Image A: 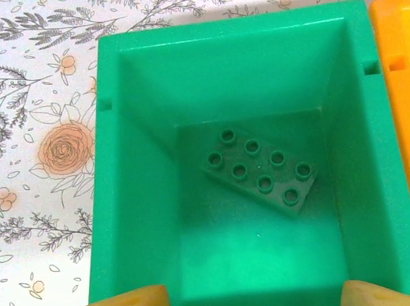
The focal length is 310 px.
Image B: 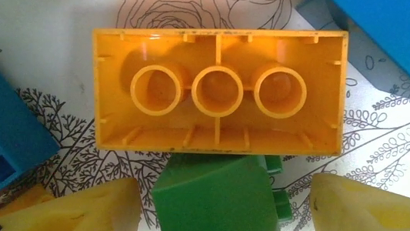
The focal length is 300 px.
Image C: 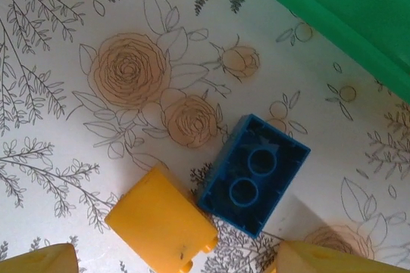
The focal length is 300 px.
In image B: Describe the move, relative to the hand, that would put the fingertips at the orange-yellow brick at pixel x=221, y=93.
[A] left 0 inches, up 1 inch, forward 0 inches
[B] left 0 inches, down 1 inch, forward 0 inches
A
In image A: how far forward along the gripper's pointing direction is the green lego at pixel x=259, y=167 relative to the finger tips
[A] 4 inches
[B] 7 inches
A
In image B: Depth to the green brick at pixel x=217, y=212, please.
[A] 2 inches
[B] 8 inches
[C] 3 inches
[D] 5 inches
C
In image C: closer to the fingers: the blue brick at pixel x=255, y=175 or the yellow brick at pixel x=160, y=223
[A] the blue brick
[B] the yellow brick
B
